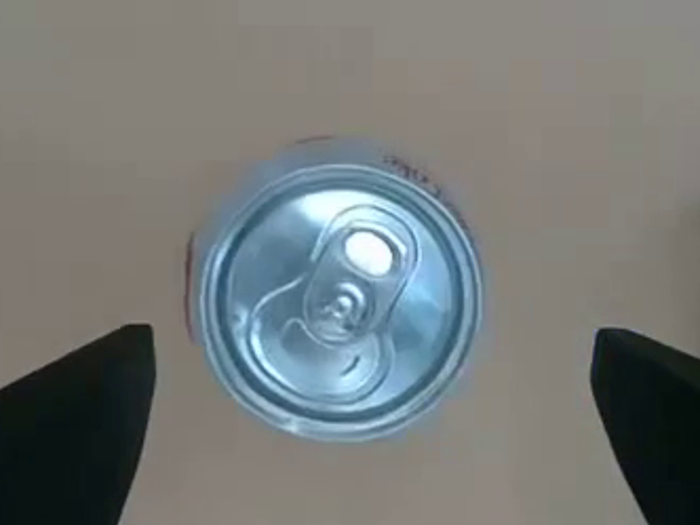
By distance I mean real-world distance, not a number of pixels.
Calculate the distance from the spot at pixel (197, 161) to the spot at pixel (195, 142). about 7 millimeters
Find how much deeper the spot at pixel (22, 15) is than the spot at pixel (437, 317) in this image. about 98 millimeters
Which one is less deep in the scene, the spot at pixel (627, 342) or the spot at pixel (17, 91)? the spot at pixel (627, 342)
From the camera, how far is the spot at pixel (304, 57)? about 245 millimeters
